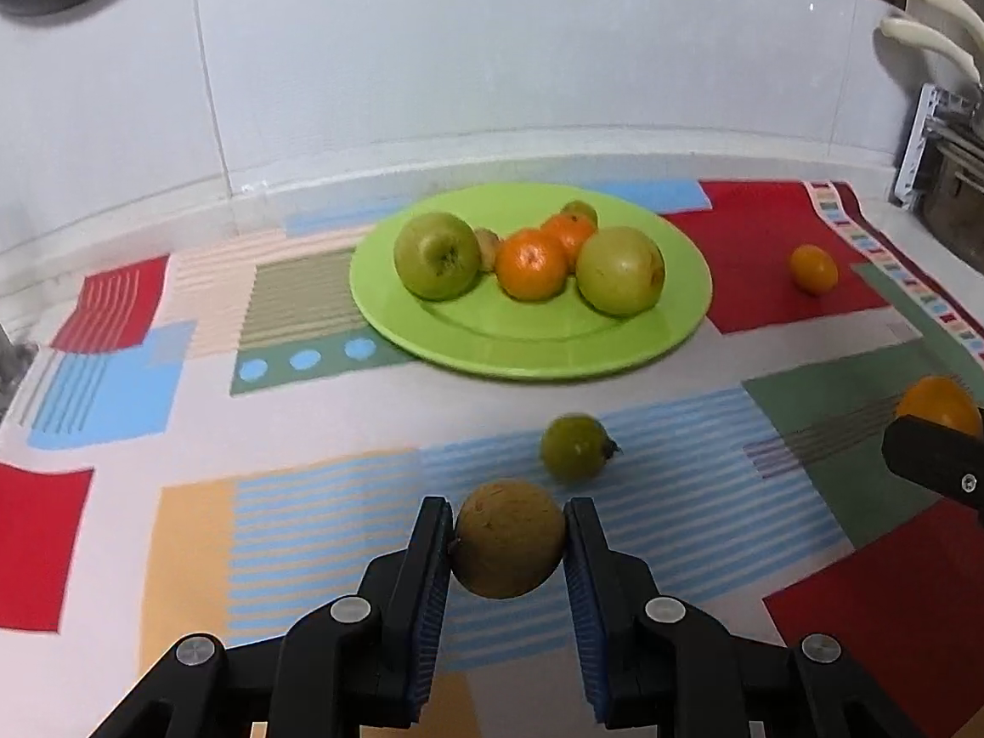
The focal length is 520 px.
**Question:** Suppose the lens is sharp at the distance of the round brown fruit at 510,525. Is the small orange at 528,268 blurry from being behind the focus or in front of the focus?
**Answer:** behind the focus

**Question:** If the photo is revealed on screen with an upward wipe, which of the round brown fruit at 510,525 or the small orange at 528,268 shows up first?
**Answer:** the round brown fruit

